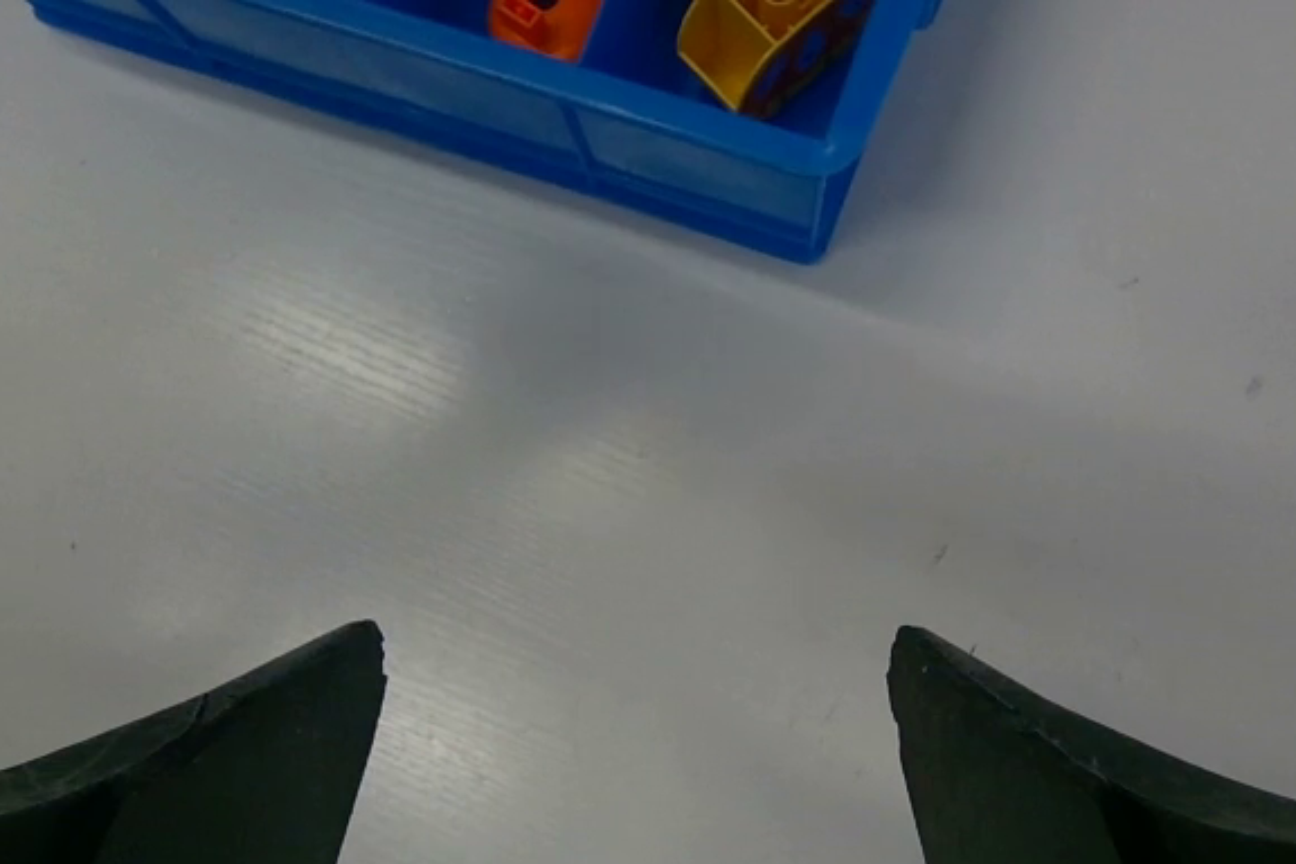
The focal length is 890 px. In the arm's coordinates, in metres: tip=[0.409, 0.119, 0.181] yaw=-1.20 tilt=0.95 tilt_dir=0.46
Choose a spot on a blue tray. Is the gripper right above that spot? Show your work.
Blue tray: at (617, 124)
Going straight down, the gripper lands at: (712, 620)
Gap right in the image ≈ -0.022 m
Gap up in the image ≈ 0.150 m
Image right, in the arm's axes = (cos(yaw), sin(yaw)) = (cos(-1.20), sin(-1.20)) = (0.362, -0.932)
Image up, in the arm's axes = (-sin(yaw), cos(yaw)) = (0.932, 0.362)
Move = gap right × image right + gap up × image up = -0.022 × (0.362, -0.932) + 0.150 × (0.932, 0.362) = (0.132, 0.075) m
New position = tip + move = (0.409, 0.119) + (0.132, 0.075) = (0.541, 0.194) m
Length of the move = √(0.132² + 0.075²) = 0.152 m
Lined up (within 0.02 m)? 0.152 ≥ 0.02, so no
